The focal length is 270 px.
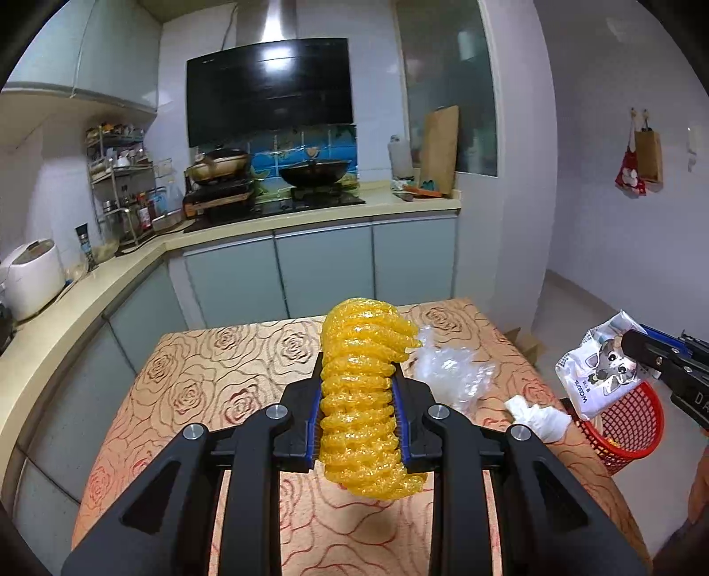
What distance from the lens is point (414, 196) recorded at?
1.106 meters

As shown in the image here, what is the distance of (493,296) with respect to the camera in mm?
945

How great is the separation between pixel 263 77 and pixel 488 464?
1503mm

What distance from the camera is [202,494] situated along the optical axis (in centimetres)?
4.7

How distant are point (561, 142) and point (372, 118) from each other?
5.252 feet

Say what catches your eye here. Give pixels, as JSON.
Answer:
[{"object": "white printed pouch", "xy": [598, 377]}]

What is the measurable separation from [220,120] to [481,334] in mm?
1394

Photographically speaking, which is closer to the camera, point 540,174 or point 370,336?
point 370,336

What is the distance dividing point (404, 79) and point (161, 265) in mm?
1536

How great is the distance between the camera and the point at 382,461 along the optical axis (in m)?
0.074

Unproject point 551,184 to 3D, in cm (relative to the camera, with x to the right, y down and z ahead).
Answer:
(75.0, -42.1, 77.9)

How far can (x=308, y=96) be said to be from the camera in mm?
1072

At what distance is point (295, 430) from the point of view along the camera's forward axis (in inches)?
2.81

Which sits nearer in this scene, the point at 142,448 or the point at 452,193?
the point at 142,448

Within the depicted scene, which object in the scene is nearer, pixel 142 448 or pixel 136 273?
pixel 142 448

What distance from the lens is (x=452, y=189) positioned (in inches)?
40.69

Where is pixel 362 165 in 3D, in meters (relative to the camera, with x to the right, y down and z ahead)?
(0.047, -0.719, 1.400)

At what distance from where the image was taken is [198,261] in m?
0.895
